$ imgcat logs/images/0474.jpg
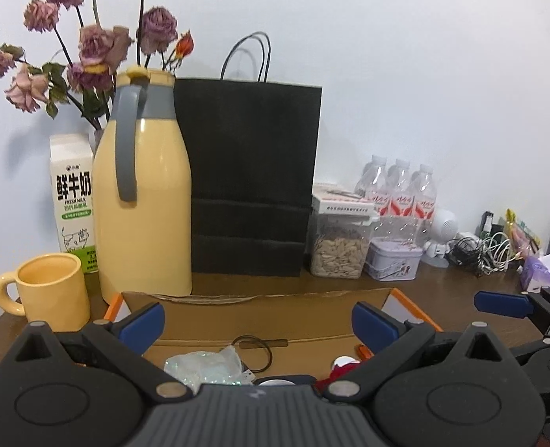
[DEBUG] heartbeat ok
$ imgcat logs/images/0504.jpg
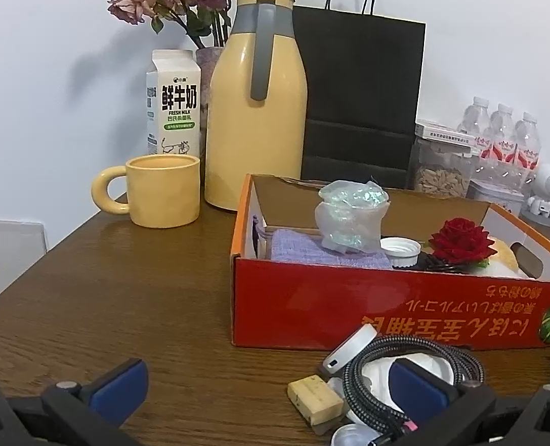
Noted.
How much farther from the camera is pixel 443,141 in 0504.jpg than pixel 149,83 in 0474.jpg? 27 centimetres
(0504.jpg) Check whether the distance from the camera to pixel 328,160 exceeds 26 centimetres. Yes
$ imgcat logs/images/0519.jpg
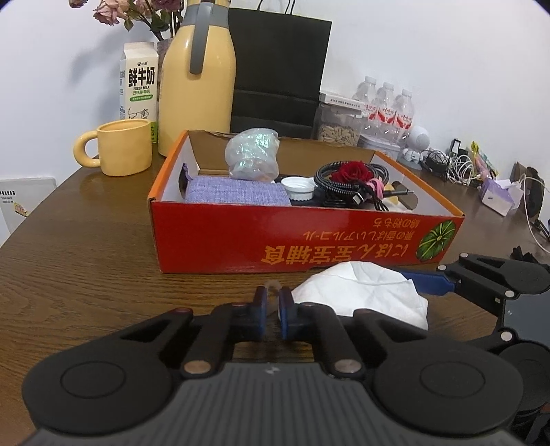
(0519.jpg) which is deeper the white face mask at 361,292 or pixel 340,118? Pixel 340,118
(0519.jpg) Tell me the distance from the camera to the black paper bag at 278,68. 48 centimetres
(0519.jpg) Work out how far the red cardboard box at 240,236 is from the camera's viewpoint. 19 centimetres
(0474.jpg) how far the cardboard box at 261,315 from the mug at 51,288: 24 centimetres
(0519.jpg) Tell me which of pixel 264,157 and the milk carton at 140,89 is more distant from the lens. The milk carton at 140,89
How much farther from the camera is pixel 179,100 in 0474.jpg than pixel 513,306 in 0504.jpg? 18 centimetres
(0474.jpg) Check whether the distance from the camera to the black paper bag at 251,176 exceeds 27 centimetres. Yes
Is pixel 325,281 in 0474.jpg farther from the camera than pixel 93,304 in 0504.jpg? Yes
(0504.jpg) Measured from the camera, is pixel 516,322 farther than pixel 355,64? No
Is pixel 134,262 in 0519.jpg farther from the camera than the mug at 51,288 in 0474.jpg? No
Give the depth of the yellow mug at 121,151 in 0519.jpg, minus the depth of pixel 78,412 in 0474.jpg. 29 centimetres
